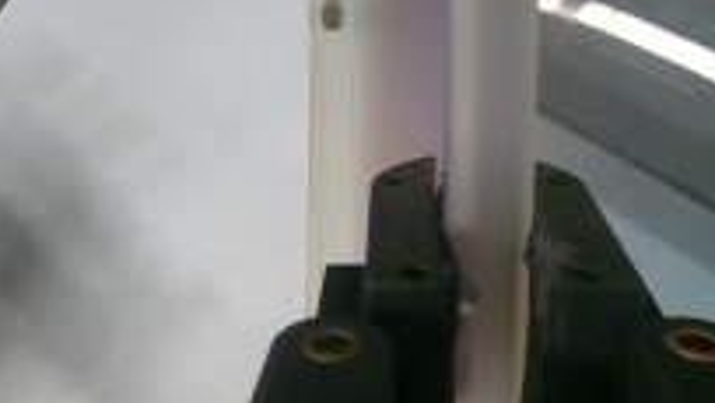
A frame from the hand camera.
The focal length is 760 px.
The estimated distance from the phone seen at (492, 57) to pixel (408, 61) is 8.9 centimetres.
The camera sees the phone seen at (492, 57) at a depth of 8.3 centimetres.
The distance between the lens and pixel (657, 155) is 27.5 centimetres.
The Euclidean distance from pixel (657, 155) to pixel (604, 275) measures 21.7 centimetres.
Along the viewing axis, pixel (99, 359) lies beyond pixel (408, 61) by 19.2 centimetres.
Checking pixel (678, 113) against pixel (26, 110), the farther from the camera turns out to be pixel (26, 110).
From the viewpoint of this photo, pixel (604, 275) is 7.7 centimetres away.
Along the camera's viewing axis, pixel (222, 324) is 33.8 centimetres out.
